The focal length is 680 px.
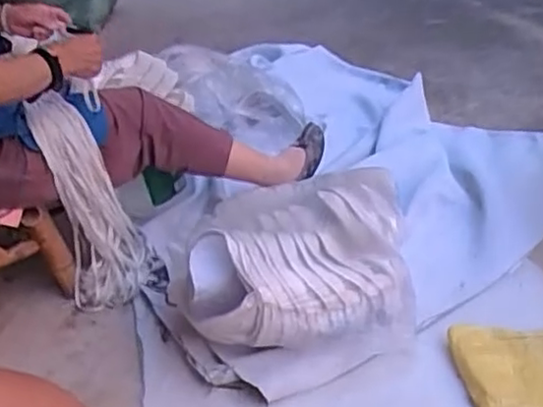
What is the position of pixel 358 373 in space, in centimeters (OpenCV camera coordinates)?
(14.1, 27.4, 107.7)

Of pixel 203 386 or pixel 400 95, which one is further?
pixel 400 95

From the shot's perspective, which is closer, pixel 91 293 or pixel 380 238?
pixel 380 238

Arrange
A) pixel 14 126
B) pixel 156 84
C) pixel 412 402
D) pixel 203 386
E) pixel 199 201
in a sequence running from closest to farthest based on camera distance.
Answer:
pixel 412 402, pixel 203 386, pixel 14 126, pixel 156 84, pixel 199 201

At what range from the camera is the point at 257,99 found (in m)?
1.828

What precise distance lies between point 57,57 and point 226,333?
1.949 feet

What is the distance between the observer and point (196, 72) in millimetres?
1974

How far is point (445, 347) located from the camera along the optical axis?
3.578 ft

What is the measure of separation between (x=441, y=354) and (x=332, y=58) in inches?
57.58

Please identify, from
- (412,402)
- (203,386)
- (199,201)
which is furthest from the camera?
(199,201)

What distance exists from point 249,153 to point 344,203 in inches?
17.29

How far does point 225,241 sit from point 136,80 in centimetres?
54.5

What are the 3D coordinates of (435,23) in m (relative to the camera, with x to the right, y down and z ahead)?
(0.639, -0.704, 2.636)

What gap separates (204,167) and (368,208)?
0.445 metres

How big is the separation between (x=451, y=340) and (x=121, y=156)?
0.797 metres

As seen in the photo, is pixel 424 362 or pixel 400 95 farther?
pixel 400 95

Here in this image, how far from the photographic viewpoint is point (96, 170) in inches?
53.80

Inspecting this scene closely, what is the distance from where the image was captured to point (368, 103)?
2009 millimetres

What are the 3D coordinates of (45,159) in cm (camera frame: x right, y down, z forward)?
(-42.4, -8.2, 130.5)

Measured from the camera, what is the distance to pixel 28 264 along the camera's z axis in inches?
53.68

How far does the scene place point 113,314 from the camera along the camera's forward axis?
1385mm

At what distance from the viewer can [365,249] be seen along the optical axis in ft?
3.835

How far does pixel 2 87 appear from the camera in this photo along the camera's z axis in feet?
3.885
